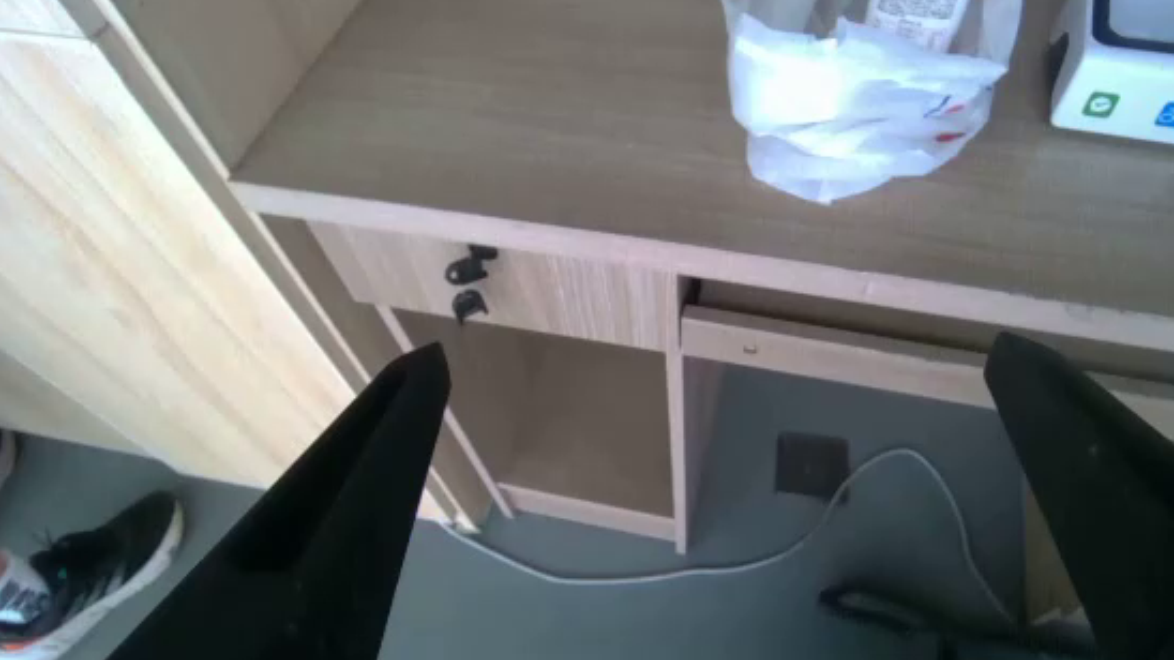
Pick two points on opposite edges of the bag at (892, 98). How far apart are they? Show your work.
Physical span ~ 16.6 cm
Opposite edges: (731, 98), (990, 98)
Apparent span = 990 - 731 = 259 px
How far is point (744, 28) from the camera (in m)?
0.402
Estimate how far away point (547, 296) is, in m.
0.533
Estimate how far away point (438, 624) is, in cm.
100.1
